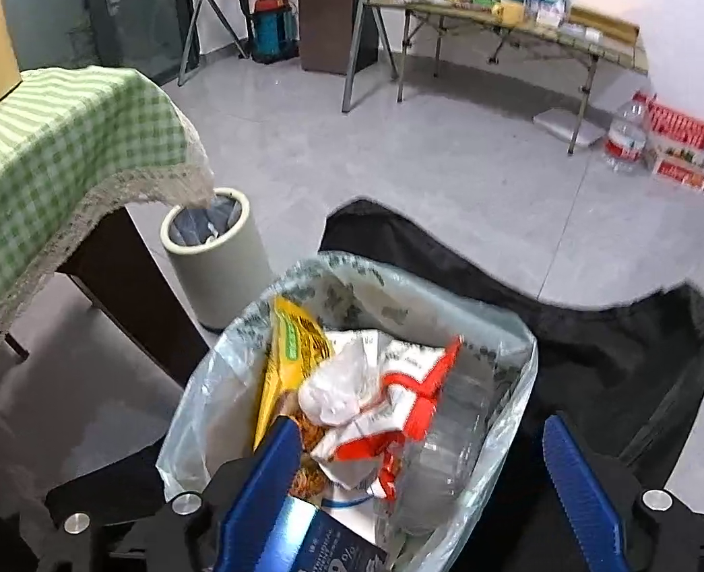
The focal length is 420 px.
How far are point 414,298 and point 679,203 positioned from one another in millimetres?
1608

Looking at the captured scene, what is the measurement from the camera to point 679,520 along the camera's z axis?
0.165ft

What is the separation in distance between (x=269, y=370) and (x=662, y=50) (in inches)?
79.47

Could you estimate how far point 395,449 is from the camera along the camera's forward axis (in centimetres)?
22.5

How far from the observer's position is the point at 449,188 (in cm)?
132.4

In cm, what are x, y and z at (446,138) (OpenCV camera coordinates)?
(35.5, -58.7, 154.0)

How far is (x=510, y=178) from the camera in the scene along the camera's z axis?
135.7 cm

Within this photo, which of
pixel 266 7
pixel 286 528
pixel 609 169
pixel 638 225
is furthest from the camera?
pixel 266 7

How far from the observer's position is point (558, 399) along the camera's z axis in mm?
330

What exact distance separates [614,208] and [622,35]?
805 mm

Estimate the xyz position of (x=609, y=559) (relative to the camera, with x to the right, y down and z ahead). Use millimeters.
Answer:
(46, 51, 53)

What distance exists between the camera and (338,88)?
75.02 inches

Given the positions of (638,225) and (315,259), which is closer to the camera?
(315,259)

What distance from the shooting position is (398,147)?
1499 mm

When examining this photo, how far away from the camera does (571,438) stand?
0.087 metres

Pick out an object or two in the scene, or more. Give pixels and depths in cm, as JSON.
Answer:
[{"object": "pale cylindrical bin", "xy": [217, 262], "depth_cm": 82.6}]

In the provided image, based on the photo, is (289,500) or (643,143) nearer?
(289,500)

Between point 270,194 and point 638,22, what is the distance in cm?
172.2
